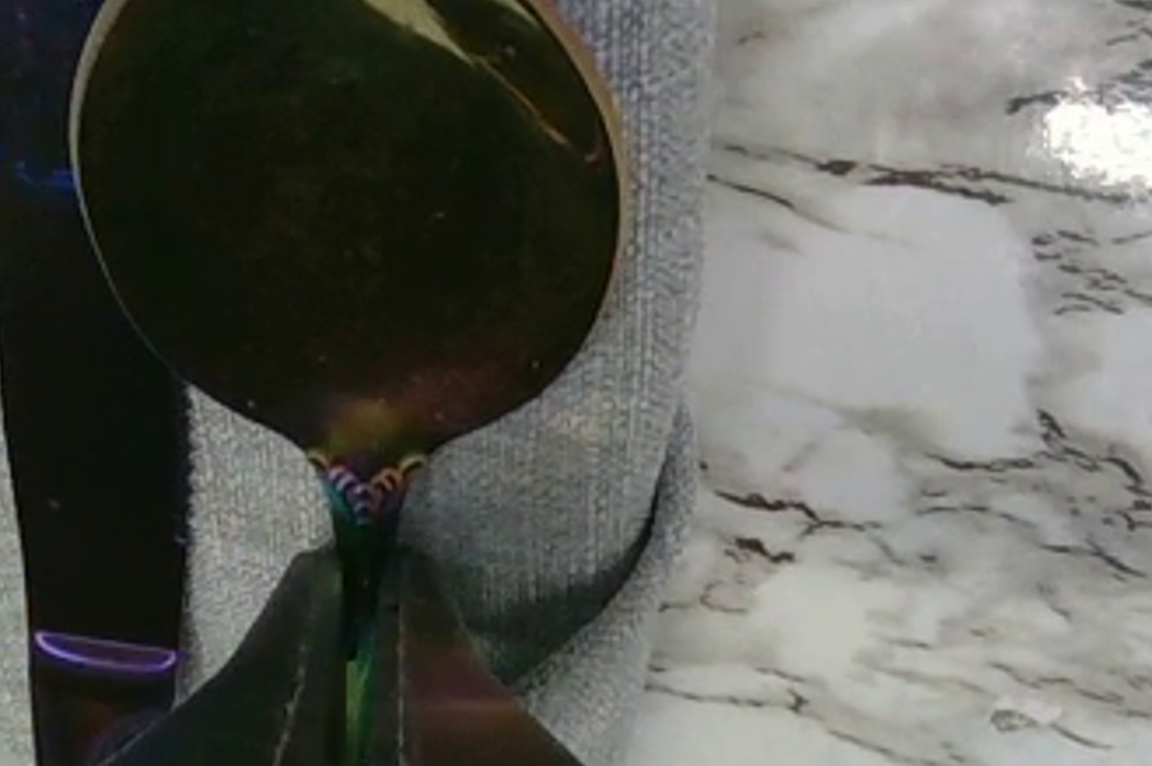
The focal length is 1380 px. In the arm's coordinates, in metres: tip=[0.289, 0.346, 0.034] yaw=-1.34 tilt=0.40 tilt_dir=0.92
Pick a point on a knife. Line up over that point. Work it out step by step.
Knife: at (92, 407)
Where the gripper would land: (411, 496)
Gap right in the picture ≈ -0.031 m
Gap up in the picture ≈ 0.017 m
Picture right, in the arm's axes = (cos(yaw), sin(yaw)) = (cos(-1.34), sin(-1.34)) = (0.229, -0.973)
Picture up, in the arm's axes = (-sin(yaw), cos(yaw)) = (0.973, 0.229)
Move = gap right × picture right + gap up × picture up = -0.031 × (0.229, -0.973) + 0.017 × (0.973, 0.229) = (0.009, 0.034) m
Goal = tip + move = (0.289, 0.346) + (0.009, 0.034) = (0.298, 0.380) m
Distance to move = √(0.009² + 0.034²) = 0.035 m
Already lined up (within 0.02 m)? 0.035 ≥ 0.02, so no
